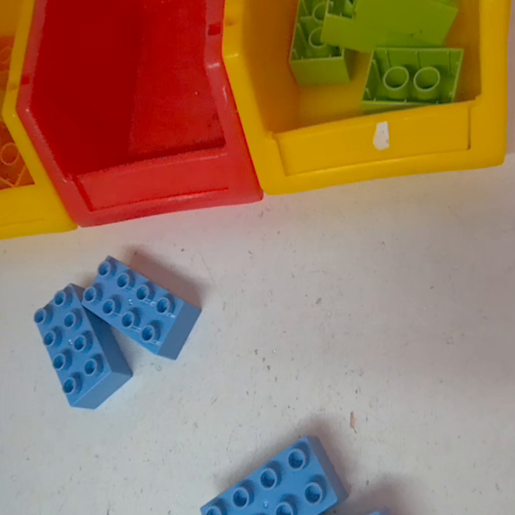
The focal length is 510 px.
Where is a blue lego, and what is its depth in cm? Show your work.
Pixel: (126, 298)
Edge pixels: (124, 334), (154, 283)
Size in the image = √((154 − 124)² + (334 − 283)²) = 59 px
Physical size ≈ 3.1 cm
Distance from the camera = focal length × physical size ÷ size in the image = 510 × 3.1 ÷ 59 = 26.8 cm
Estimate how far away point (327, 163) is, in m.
0.256
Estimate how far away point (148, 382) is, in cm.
29.4
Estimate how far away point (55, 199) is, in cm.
29.7
